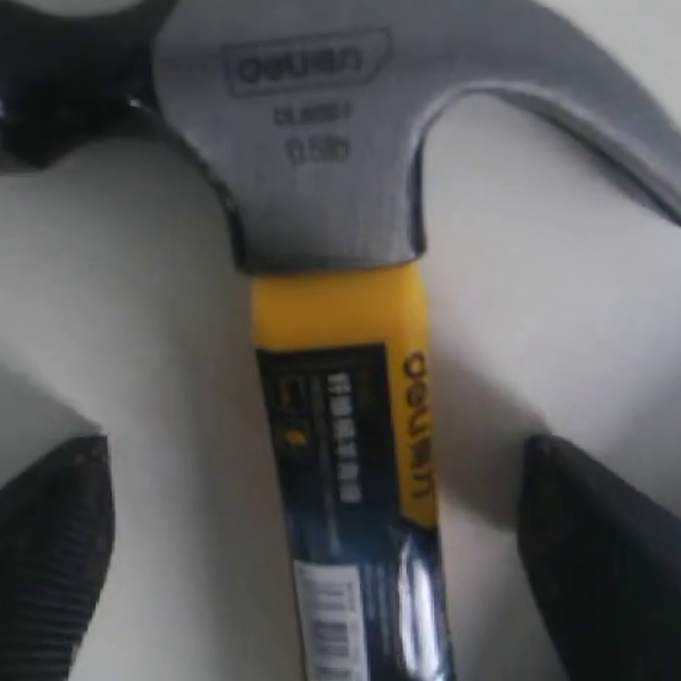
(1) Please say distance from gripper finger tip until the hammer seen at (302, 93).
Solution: 67 millimeters
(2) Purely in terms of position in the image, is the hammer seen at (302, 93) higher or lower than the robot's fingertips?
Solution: higher
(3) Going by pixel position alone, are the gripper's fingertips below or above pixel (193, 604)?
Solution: above
